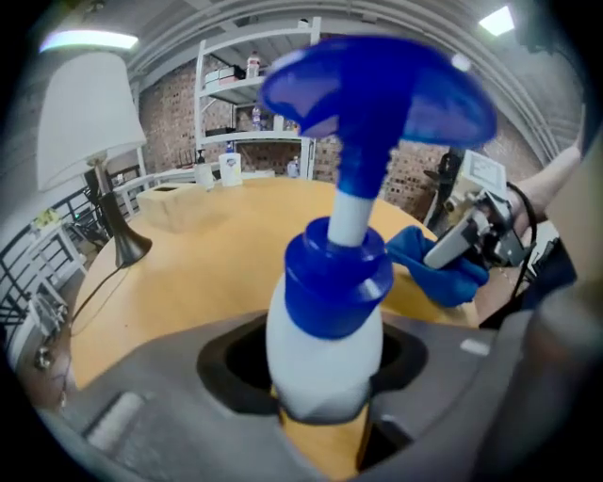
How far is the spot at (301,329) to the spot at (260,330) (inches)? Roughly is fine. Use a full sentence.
In the real scene, the spot at (301,329) and the spot at (260,330) are separated by 1 inch, point to point.

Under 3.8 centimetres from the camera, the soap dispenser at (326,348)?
No

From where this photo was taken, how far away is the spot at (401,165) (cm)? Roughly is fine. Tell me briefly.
The spot at (401,165) is at a depth of 130 centimetres.

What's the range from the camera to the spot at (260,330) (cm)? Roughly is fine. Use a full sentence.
The camera is separated from the spot at (260,330) by 7 centimetres.

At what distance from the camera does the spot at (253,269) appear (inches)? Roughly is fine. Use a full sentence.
From the lens, the spot at (253,269) is about 8 inches away.

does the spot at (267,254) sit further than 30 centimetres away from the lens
No

